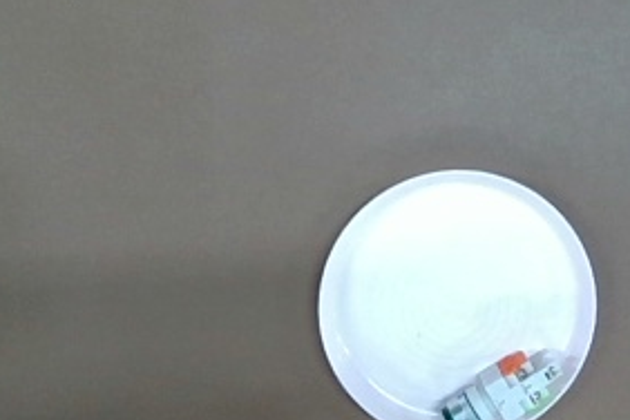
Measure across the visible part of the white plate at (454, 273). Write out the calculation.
True span: about 18.4 cm
Edges: (320, 307), (595, 307)
Span in the image = 595 - 320 = 275 px
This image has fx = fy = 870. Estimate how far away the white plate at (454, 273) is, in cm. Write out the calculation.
Distance from the camera = focal length * true span / span in the image = 870 * 18.4 / 275 = 58.2 cm
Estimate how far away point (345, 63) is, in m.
0.564
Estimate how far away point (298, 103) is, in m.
0.570
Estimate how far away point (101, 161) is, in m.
0.580
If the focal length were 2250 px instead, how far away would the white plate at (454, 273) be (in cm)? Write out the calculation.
Distance from the camera = focal length * true span / span in the image = 2250 * 18.4 / 275 = 150.5 cm
